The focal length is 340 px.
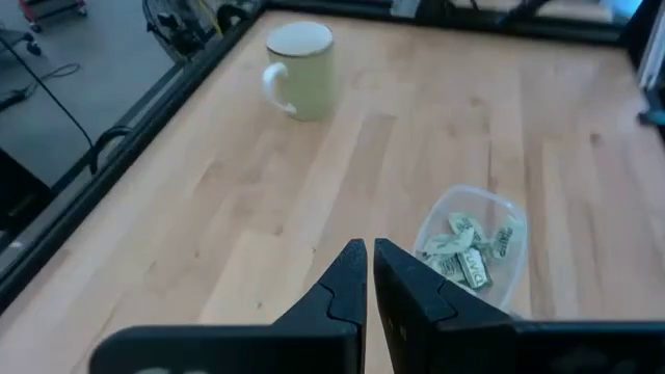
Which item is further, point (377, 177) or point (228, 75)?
point (228, 75)

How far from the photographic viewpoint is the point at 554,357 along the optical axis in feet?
0.117

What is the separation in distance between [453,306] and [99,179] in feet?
1.697

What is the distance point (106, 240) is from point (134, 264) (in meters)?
0.057

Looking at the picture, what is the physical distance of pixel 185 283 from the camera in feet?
1.233

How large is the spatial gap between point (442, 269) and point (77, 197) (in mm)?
464

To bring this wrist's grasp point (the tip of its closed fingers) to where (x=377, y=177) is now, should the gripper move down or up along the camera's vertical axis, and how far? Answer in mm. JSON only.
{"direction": "up", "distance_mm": 37}

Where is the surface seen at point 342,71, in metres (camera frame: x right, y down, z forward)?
(0.013, -0.216, 0.607)

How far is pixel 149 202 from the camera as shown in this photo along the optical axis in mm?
444

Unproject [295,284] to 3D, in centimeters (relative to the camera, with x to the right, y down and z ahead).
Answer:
(-4.4, 10.3, 37.1)

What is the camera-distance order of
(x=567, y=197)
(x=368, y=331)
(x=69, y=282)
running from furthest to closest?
(x=567, y=197)
(x=69, y=282)
(x=368, y=331)

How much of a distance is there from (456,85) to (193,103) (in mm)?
447

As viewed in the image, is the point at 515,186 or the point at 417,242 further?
the point at 515,186

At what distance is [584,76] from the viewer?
0.578 m

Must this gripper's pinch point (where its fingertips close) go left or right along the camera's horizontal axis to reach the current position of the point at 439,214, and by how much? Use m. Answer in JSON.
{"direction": "right", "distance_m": 0.119}

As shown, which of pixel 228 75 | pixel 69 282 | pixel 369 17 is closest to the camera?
pixel 69 282

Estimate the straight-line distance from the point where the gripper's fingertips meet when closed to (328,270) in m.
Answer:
0.031

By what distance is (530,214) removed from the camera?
416 millimetres

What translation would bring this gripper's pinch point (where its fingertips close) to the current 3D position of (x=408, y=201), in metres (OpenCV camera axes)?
(0.084, -0.006, 0.324)

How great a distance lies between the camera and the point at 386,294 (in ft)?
0.288

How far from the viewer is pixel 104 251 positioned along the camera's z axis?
1.317 ft

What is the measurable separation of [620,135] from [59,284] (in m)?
0.767

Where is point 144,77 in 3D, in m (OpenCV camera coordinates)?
(-1.188, -0.707, 2.082)

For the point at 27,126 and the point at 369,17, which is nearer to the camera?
the point at 369,17

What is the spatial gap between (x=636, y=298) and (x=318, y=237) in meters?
0.346

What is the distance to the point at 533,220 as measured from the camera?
1.343ft

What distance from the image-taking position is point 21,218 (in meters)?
1.502
